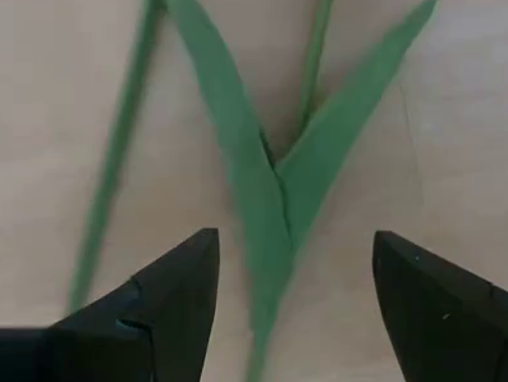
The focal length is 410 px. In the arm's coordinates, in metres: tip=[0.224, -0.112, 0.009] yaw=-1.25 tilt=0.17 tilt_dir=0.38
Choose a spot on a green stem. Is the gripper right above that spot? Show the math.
Green stem: at (151, 10)
Spot straight below the gripper: (294, 217)
Offset right in the picture ≈ -0.043 m
Offset up in the picture ≈ 0.063 m
Picture right, in the arm's axes = (cos(yaw), sin(yaw)) = (cos(-1.25), sin(-1.25)) = (0.315, -0.949)
Picture up, in the arm's axes = (-sin(yaw), cos(yaw)) = (0.949, 0.315)
Move = offset right * picture right + offset up * picture up = -0.043 * (0.315, -0.949) + 0.063 * (0.949, 0.315) = (0.046, 0.061) m
Goal = tip + move = (0.224, -0.112) + (0.046, 0.061) = (0.270, -0.051) m
Length of the move = sqrt(0.046^2 + 0.061^2) = 0.076 m
Lined up (within 0.02 m)? 0.076 >= 0.02, so no
